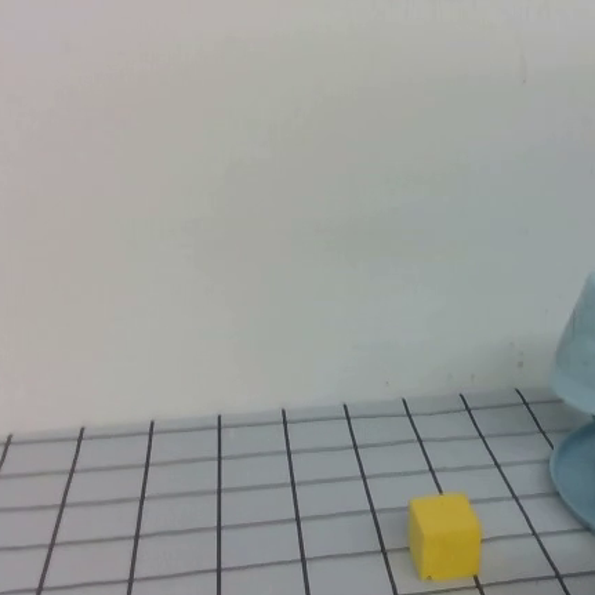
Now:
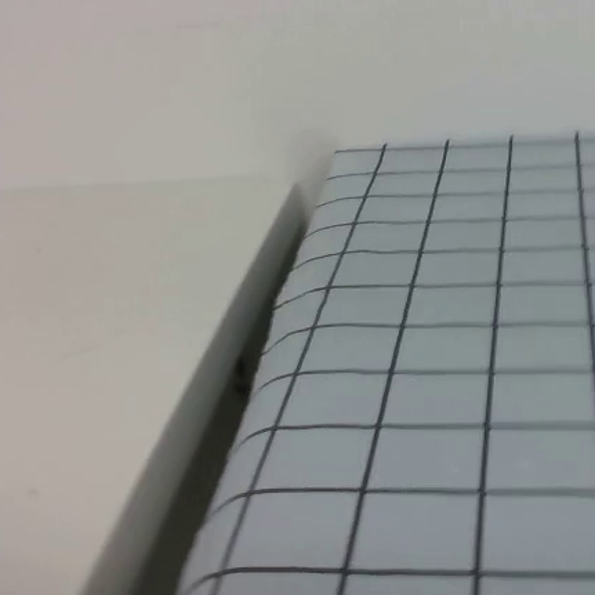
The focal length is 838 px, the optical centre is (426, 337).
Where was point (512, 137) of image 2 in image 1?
[153, 422]
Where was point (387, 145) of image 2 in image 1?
[12, 437]
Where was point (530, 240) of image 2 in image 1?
[162, 565]
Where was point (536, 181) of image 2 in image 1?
[175, 481]
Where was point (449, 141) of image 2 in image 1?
[83, 430]
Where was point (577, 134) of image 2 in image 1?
[220, 418]
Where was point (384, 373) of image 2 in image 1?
out of view
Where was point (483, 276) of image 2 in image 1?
out of view
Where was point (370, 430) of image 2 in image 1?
out of view
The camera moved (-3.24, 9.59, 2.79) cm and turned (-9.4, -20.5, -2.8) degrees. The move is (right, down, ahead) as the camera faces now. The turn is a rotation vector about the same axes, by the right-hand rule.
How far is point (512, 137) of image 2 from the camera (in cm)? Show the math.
Match in image 1: (153, 422)
Lens distortion: small
With the camera's turn undone = (153, 422) rotated by (9.4, 20.5, 2.8) degrees = (462, 276)
Parallax in y = 276 − 137 = 139 px
Pixels from centre = 276 − 337 = -61 px
Depth = (focal length × move down − pixels from centre × move ahead) / parallax = (838 × 9.59 − (-61) × 2.79) / 139 = (8036.42 − (-170.19)) / 139 = 8206.61 / 139 = 59.0 cm
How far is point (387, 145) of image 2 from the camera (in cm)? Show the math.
Match in image 1: (12, 437)
Lens distortion: small
With the camera's turn undone = (12, 437) rotated by (9.4, 20.5, 2.8) degrees = (342, 283)
Parallax in y = 283 − 145 = 138 px
Pixels from centre = 283 − 337 = -54 px
Depth = (focal length × move down − pixels from centre × move ahead) / parallax = (838 × 9.59 − (-54) × 2.79) / 138 = (8036.42 − (-150.66)) / 138 = 8187.08 / 138 = 59.3 cm
